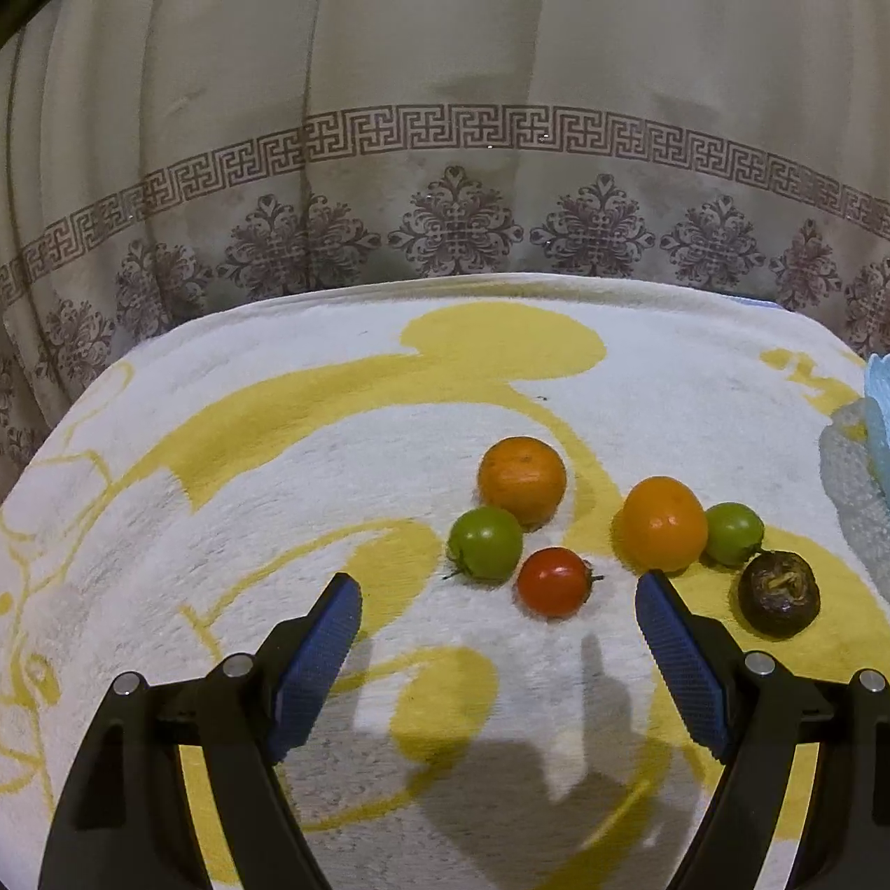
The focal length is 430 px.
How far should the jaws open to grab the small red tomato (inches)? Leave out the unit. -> 1.1
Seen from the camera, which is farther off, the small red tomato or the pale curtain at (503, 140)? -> pale curtain
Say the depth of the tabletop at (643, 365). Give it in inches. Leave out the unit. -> 11.4
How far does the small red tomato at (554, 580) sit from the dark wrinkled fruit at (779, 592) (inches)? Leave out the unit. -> 3.7
